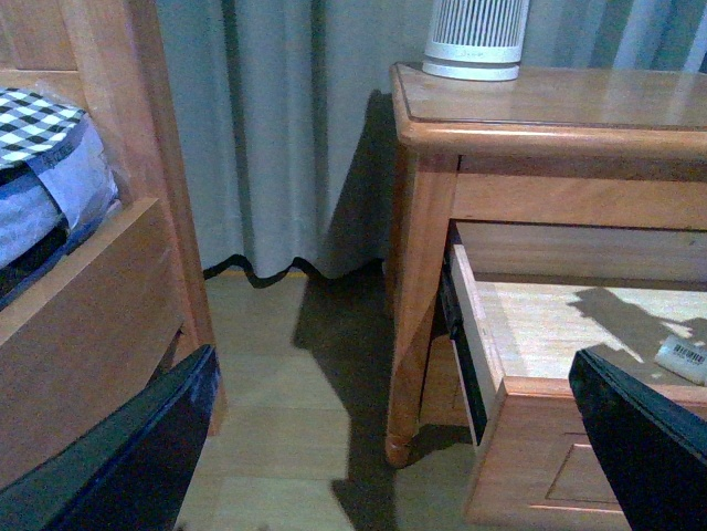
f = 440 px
The surface at (42, 188) lies at roughly 13 in from the camera.
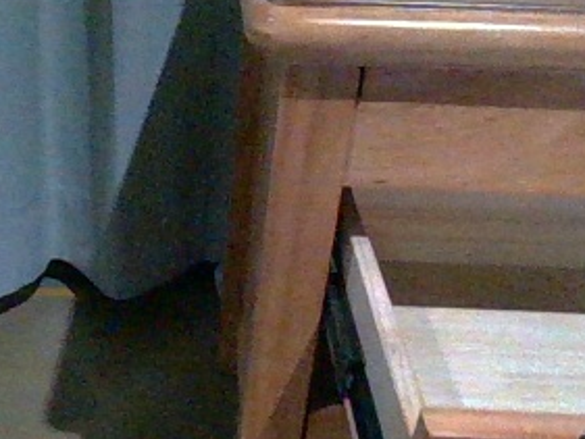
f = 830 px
The surface at (377, 246) lies at roughly 19 in from the camera.
